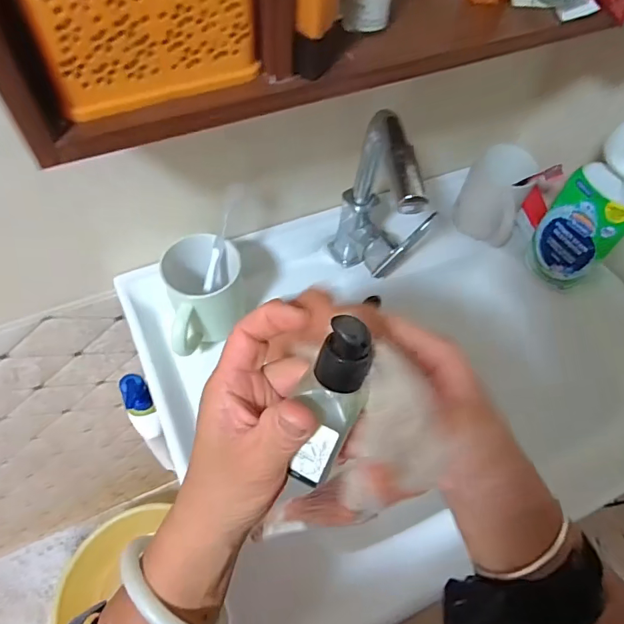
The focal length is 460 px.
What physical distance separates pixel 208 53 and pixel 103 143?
88mm

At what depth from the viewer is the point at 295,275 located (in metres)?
0.606

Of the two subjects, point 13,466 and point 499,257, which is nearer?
point 499,257

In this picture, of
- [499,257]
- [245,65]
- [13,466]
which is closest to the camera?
[245,65]

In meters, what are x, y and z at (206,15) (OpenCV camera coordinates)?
(-0.063, -0.175, 0.284)

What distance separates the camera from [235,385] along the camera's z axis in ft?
0.749

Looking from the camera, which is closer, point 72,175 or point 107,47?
point 107,47

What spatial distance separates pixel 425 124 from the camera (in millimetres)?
643

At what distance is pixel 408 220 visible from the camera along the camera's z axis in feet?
2.113

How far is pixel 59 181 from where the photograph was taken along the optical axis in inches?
21.68

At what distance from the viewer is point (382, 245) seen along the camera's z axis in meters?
0.543

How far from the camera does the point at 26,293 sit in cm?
57.5

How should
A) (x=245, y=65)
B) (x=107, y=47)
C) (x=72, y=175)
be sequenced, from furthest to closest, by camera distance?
(x=72, y=175), (x=245, y=65), (x=107, y=47)

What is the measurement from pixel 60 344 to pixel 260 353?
485 mm

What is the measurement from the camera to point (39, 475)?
931 mm

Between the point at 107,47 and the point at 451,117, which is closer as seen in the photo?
the point at 107,47

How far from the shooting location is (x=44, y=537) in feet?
3.980

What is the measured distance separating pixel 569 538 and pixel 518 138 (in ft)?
1.722

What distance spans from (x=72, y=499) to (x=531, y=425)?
106.4 centimetres

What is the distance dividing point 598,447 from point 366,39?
0.481 meters

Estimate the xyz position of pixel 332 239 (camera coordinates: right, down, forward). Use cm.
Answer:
(2.7, -9.6, 62.9)

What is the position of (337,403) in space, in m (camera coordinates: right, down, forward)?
(0.011, 0.042, 0.201)

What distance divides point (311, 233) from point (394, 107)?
0.201 m
